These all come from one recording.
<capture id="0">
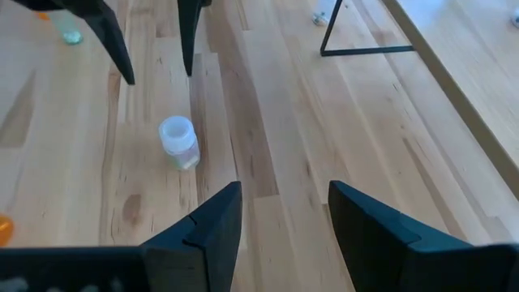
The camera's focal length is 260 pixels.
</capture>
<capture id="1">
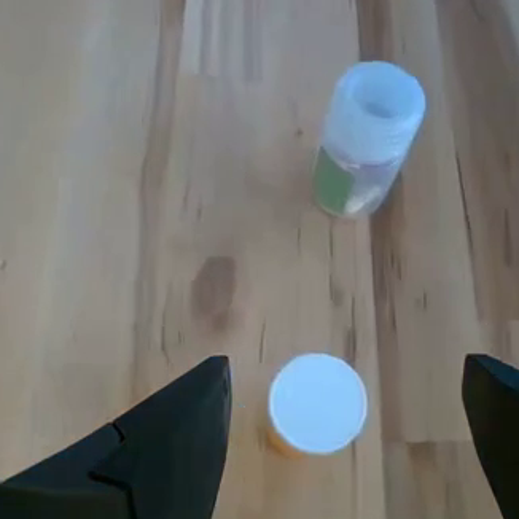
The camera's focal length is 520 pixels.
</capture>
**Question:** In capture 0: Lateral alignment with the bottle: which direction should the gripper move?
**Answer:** left

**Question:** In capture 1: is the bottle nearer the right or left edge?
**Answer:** right

